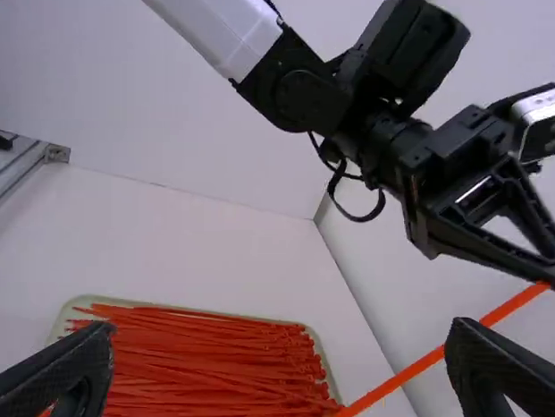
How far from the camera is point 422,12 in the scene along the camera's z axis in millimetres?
239

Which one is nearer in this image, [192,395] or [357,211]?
[192,395]

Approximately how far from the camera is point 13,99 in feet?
2.297

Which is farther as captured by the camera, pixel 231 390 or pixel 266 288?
pixel 266 288

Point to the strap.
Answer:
(440, 351)

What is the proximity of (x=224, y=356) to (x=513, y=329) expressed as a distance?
1.225 feet

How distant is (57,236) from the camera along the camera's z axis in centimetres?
56.6

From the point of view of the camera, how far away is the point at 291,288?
26.56 inches

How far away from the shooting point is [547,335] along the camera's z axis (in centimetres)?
40.1

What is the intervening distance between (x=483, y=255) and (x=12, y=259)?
22.80 inches

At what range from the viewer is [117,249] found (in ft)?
1.940

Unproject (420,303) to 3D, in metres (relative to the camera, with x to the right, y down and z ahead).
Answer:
(0.241, 0.160, 0.585)

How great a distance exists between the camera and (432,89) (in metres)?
0.262

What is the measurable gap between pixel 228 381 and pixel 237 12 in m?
0.402

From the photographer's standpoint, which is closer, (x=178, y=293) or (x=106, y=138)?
(x=178, y=293)

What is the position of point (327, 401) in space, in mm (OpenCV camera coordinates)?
(66, 254, 457)

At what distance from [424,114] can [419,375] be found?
0.473 meters

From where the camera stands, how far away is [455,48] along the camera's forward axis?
249 millimetres
